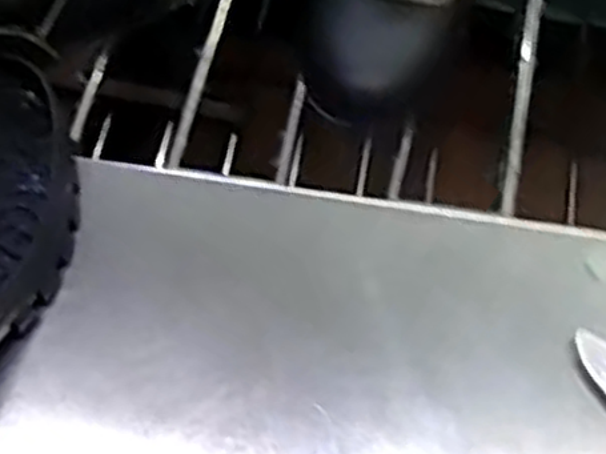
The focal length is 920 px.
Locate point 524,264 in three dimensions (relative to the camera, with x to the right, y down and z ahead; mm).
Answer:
(118, 21, 498)

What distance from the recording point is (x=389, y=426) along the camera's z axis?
465 mm

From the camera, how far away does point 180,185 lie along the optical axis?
53.5 centimetres

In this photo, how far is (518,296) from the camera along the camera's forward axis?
1.598 ft

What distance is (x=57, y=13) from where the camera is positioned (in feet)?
1.926

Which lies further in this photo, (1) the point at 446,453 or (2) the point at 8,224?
(2) the point at 8,224

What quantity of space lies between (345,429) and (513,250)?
134 millimetres

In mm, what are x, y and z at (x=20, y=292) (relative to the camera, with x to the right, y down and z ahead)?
(-149, 35, 480)

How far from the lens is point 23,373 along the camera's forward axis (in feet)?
1.587

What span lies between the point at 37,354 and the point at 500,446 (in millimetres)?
250

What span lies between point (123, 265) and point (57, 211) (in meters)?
0.048

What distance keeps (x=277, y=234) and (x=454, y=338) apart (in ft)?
0.380

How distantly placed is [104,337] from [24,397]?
5.3 centimetres

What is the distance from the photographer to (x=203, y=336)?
1.627 ft

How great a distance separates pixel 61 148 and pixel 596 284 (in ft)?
1.018

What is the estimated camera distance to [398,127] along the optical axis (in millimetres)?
587

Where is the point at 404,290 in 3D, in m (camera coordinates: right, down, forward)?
(0.054, 0.036, 0.497)

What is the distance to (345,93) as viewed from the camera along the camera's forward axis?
56.6cm

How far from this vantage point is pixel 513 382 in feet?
1.551

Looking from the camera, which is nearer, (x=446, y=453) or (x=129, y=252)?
(x=446, y=453)
